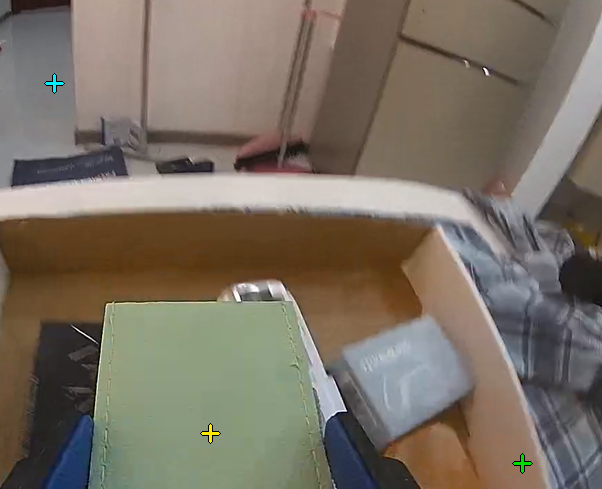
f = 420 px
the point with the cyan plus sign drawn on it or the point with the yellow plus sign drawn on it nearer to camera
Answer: point with the yellow plus sign drawn on it
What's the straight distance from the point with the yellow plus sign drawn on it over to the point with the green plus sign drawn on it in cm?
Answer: 14.7
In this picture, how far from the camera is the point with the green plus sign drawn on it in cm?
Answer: 15.7
